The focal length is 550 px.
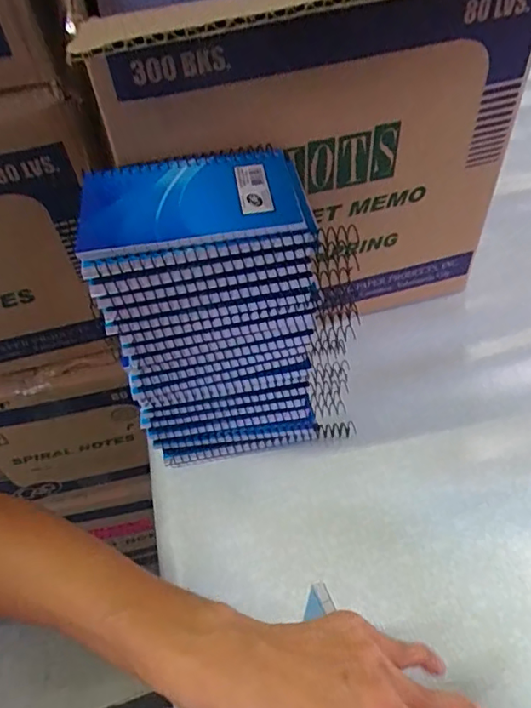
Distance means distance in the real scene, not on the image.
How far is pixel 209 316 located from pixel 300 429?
147 millimetres

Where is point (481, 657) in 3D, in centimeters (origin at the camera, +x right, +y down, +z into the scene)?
(13.7, 19.3, 34.9)

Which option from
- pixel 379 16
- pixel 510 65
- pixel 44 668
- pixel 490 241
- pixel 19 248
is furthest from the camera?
pixel 44 668

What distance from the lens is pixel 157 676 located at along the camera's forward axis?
257 mm

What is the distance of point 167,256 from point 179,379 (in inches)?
4.36

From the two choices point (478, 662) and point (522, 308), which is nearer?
point (478, 662)

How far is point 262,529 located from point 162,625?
0.475ft

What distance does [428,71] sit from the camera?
36.0cm

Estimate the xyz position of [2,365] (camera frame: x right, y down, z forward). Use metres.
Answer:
(-0.305, 0.013, 0.639)

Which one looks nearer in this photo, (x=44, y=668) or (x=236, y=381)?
(x=236, y=381)

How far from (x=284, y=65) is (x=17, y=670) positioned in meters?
1.29

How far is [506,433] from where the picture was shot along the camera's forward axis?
0.45m

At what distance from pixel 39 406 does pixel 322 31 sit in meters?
0.54

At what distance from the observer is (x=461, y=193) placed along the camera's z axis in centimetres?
45.6

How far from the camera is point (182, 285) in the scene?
1.076 ft

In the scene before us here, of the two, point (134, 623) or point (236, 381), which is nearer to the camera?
point (134, 623)

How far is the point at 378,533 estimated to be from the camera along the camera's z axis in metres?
0.40

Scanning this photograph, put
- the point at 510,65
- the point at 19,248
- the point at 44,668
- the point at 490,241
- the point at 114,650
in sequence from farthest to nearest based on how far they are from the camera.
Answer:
the point at 44,668
the point at 490,241
the point at 19,248
the point at 510,65
the point at 114,650

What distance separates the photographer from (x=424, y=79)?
1.193 feet

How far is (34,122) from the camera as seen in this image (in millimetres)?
442

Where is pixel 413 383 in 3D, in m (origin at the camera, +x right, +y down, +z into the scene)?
(0.132, 0.026, 0.488)

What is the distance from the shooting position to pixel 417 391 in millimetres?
483

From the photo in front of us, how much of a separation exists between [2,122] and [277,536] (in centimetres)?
38.5
